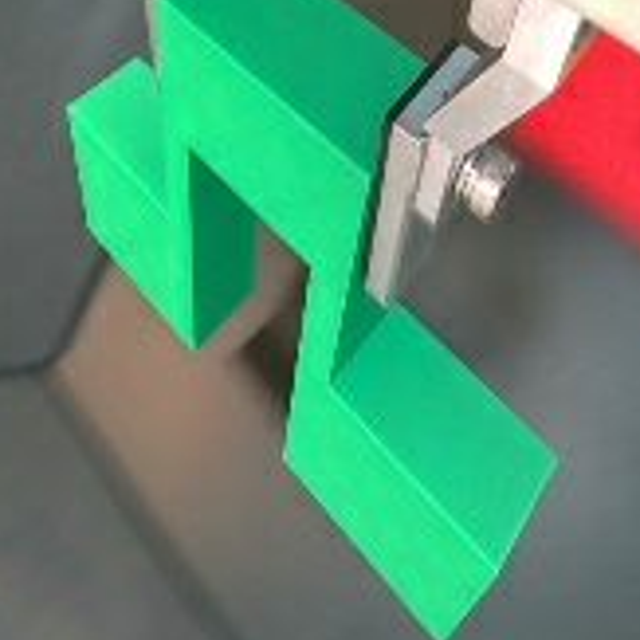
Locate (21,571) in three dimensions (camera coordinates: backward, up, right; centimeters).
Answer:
(-46.5, -14.9, -23.5)

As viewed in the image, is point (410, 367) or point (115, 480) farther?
point (115, 480)

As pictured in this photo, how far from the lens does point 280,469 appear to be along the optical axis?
466mm

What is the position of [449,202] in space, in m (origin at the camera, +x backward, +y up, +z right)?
(-0.113, 0.016, 0.023)

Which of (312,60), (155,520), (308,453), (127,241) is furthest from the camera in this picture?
(155,520)

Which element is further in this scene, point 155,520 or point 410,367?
point 155,520

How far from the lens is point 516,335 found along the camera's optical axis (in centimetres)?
41.0

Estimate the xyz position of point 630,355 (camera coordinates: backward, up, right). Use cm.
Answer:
(-38.9, -1.5, 18.5)

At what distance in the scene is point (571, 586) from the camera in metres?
0.40

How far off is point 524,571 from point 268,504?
179mm

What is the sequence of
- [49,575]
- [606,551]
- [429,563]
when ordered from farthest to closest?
1. [49,575]
2. [606,551]
3. [429,563]

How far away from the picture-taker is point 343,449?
16.8cm

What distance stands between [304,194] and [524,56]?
0.171ft

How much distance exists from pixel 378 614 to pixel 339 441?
1.011 feet

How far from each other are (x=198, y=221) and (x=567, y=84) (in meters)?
0.25

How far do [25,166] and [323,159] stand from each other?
1.374 ft

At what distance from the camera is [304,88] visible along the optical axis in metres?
0.13

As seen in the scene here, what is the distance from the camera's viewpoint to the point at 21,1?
1.382 feet

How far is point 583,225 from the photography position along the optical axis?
1.298 feet

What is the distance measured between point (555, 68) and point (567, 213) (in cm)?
32.9

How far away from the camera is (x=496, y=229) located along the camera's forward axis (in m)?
0.41

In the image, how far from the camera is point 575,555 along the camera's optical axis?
0.40 metres

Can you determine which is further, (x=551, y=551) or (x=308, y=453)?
(x=551, y=551)
